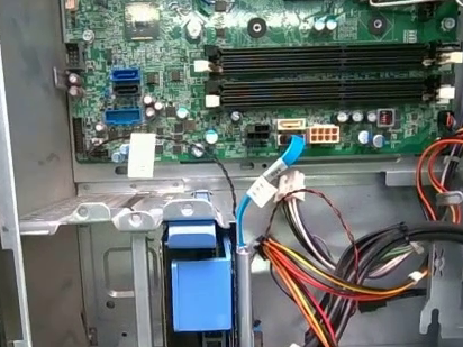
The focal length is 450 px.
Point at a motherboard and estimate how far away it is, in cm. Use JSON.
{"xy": [227, 55], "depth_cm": 27.2}
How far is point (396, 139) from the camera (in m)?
0.286
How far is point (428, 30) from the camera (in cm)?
27.4
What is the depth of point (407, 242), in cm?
25.9
